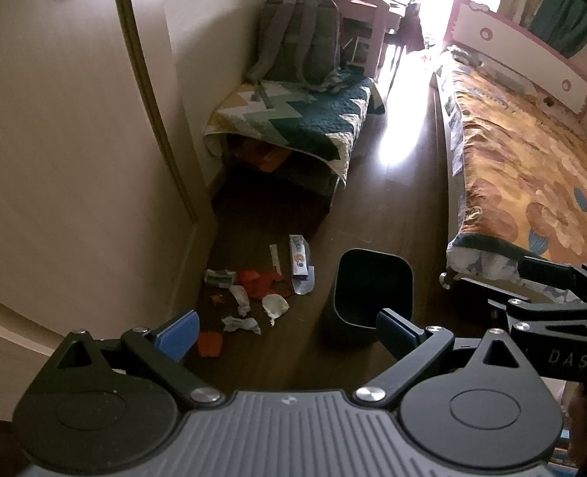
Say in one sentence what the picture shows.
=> The picture shows an empty gripper above a bedroom floor with small pieces of litter lying next to an open black bin.
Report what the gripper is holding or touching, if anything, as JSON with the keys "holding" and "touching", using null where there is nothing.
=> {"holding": null, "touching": null}
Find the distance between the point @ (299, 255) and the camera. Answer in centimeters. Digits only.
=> 111.0
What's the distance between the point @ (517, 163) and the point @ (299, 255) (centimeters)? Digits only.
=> 104.4
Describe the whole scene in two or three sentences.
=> A gripper with two dark, rounded jaws points down at a dark, shiny floor where an open black bin stands beside a scatter of small litter, including red pieces and crumpled white ones. On the right is a bed with an orange patterned cover, and on the left is a large, plain pale panel. Further back, a grey backpack rests on a patterned cloth over a low piece of furniture, and bright light reflects off the floor.
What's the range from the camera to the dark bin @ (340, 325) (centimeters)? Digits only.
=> 80.0
